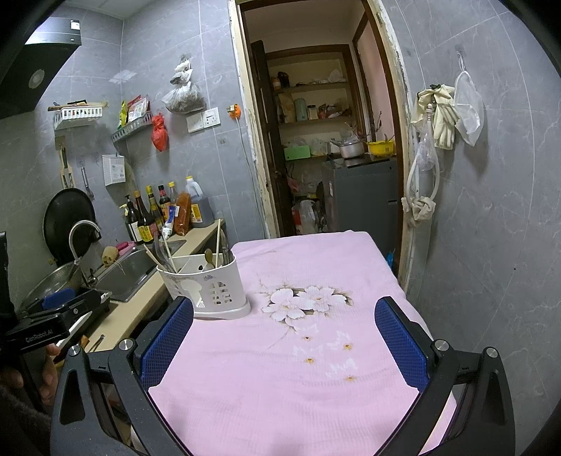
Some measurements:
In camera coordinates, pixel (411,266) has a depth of 1.049 m.
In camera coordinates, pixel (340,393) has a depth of 0.239 m.
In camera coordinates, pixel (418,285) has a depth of 1.083 m.
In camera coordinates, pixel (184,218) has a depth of 0.932 m.
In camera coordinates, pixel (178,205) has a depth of 0.941 m.
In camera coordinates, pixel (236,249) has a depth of 0.715 m.
